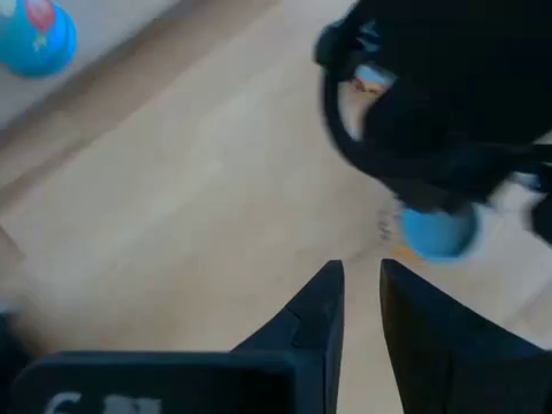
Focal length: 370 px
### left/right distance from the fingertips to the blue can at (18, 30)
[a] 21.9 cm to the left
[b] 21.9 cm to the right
[a] 21.9 cm to the left

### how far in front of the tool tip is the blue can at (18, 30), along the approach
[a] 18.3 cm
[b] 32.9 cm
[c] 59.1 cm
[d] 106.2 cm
[a] 18.3 cm

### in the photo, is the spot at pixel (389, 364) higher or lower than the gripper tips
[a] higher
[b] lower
[b] lower

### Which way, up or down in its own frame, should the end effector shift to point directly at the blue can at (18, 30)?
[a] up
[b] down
[a] up

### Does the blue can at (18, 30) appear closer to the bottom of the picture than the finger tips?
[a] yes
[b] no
[b] no

